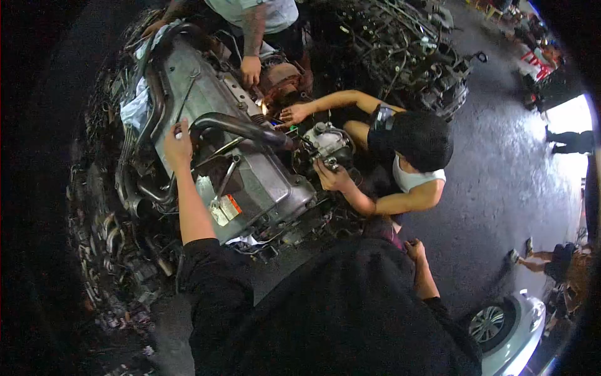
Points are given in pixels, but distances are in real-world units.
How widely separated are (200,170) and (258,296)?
1032 mm

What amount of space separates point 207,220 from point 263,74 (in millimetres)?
699

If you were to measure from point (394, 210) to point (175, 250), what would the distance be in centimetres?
119.2

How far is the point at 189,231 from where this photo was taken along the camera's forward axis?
368 millimetres

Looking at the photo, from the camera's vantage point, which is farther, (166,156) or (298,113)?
(298,113)

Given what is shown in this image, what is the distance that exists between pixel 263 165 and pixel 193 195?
20.2cm

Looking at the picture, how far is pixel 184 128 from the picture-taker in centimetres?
39.6

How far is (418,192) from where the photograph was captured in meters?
0.667

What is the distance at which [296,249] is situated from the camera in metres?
1.045

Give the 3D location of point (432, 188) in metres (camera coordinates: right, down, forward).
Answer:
(0.479, -0.033, 0.620)

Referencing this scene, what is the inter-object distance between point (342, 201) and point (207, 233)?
2.166 ft

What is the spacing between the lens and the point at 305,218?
972mm

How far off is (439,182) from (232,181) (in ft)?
2.321

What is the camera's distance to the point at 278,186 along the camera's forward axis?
0.516 metres

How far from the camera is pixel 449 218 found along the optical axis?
125.0 centimetres

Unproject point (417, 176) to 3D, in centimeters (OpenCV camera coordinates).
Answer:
(42.1, -8.0, 64.1)

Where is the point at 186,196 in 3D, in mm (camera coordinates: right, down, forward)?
(-284, -3, 387)

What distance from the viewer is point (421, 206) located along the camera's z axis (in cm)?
68.0

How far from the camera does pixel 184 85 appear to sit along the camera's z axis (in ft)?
1.506
